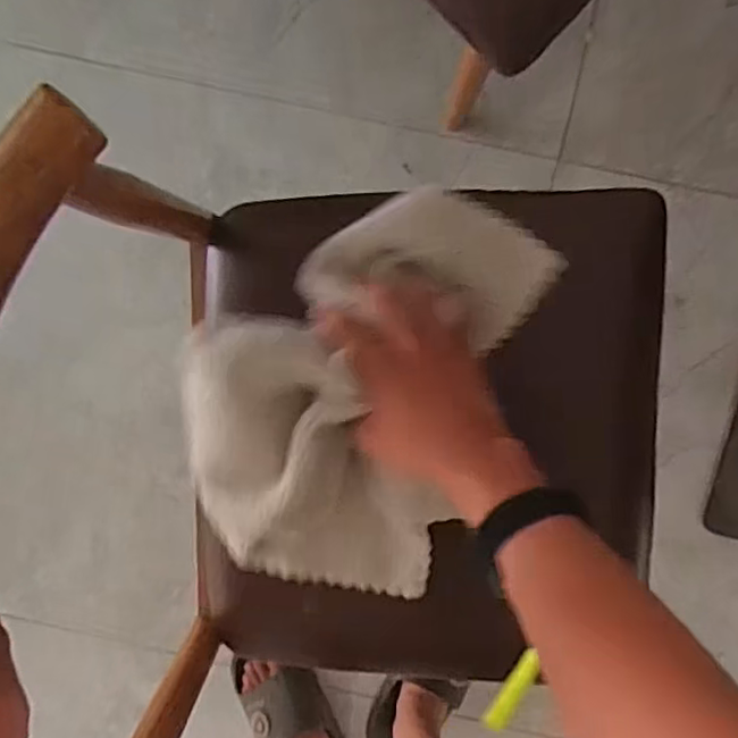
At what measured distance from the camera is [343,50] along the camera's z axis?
876mm

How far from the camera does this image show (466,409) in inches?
19.09

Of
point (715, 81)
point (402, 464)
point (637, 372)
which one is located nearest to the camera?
point (402, 464)

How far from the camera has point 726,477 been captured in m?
0.942

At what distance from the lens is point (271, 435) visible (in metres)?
0.480

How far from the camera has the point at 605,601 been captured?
1.096ft

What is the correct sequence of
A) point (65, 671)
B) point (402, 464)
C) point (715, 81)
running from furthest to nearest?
point (65, 671), point (715, 81), point (402, 464)

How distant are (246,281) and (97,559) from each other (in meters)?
0.614

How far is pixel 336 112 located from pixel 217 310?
446mm

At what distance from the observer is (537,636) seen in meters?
0.349

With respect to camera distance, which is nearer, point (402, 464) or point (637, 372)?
point (402, 464)

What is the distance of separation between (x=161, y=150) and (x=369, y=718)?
0.872 meters

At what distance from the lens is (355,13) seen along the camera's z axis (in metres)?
0.855

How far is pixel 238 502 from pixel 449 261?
0.764 ft

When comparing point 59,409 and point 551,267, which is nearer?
point 551,267

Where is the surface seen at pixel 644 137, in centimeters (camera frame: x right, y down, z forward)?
(34.9, -29.3, 89.1)

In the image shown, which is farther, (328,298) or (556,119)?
(556,119)

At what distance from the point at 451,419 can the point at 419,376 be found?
37mm

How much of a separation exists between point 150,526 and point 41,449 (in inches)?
7.76

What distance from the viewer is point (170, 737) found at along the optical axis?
45.5 cm

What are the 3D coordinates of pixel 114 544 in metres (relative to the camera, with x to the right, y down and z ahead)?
(-0.369, 0.254, 1.016)

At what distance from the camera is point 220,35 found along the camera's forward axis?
35.10 inches

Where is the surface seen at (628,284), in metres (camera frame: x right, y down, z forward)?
(0.197, -0.064, 0.532)
